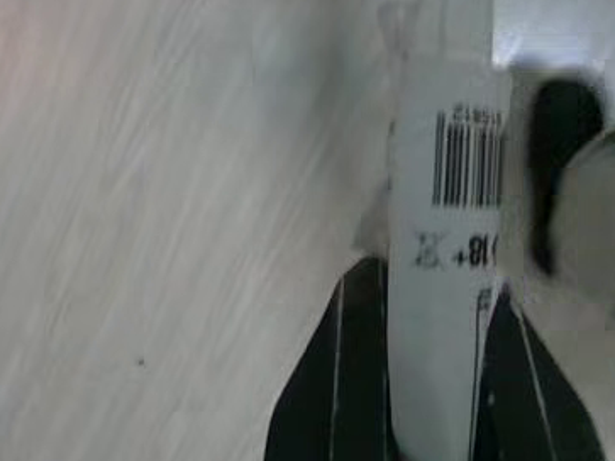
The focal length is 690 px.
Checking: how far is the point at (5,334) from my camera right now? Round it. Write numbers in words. seventy-eight centimetres
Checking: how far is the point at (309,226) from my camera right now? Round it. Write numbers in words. sixty-seven centimetres
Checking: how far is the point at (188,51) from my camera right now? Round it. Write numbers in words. sixty-seven centimetres
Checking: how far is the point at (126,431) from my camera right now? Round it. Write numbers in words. seventy-seven centimetres
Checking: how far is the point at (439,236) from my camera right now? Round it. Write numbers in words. eight centimetres
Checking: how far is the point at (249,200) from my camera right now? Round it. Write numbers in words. sixty-eight centimetres
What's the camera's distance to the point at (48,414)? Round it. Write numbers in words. seventy-nine centimetres
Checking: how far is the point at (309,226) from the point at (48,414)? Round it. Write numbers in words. thirty-six centimetres
